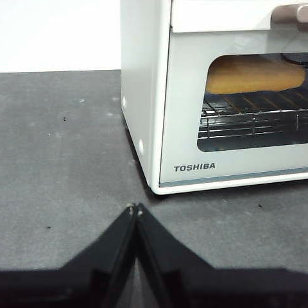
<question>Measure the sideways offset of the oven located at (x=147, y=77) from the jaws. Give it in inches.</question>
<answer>right by 0.4</answer>
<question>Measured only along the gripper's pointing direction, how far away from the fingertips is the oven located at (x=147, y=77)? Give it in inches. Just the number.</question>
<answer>6.1</answer>
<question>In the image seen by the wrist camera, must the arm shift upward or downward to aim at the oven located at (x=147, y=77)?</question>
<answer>up</answer>
